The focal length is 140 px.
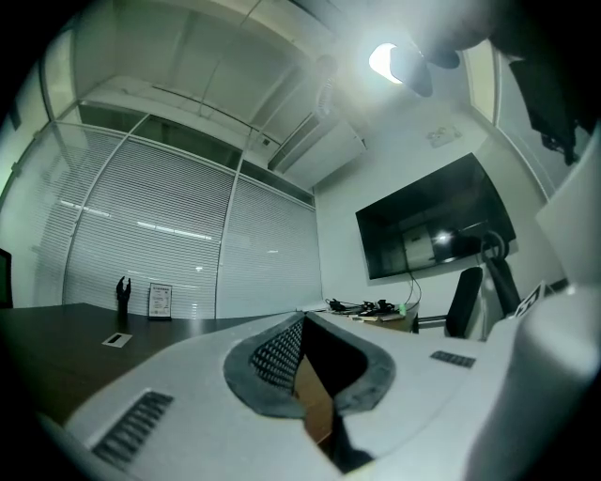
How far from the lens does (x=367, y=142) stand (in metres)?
1.814

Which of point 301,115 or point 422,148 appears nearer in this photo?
point 422,148

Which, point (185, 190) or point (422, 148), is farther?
point (422, 148)

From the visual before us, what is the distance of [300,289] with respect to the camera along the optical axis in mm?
1629

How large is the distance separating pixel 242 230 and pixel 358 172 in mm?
1729

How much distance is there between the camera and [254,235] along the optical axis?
141.8 centimetres

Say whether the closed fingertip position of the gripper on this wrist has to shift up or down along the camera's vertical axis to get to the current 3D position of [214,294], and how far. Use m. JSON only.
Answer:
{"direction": "down", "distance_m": 0.386}

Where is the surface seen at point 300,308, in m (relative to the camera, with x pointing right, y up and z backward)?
(-0.024, -0.729, -1.447)

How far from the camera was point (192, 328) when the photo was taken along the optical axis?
62.0cm

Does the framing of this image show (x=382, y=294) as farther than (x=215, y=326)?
Yes

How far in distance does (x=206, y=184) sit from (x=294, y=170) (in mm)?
1213

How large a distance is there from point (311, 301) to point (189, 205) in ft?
5.465

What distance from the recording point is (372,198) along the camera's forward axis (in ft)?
5.268

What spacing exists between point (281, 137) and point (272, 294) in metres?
2.407

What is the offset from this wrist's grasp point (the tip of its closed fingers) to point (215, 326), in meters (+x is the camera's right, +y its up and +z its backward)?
(-0.568, -0.492, -0.632)

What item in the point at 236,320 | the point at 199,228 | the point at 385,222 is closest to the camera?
the point at 236,320

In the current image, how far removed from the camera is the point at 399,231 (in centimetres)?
109.4

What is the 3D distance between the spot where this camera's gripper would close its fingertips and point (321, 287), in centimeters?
186.5

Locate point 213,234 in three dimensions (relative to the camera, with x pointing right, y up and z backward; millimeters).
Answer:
(-797, 61, -1142)

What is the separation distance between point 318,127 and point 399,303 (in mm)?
2008

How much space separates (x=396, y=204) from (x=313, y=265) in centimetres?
122.7

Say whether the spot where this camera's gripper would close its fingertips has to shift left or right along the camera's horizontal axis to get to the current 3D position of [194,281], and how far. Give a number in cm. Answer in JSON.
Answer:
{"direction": "left", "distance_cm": 86.2}

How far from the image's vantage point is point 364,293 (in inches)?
55.29

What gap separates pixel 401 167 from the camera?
138.3 centimetres

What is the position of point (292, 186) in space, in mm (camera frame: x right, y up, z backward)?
(-164, 846, -2098)

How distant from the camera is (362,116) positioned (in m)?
1.565

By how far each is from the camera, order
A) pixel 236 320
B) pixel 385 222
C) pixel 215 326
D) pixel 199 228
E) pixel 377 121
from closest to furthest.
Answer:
pixel 215 326 < pixel 236 320 < pixel 199 228 < pixel 385 222 < pixel 377 121
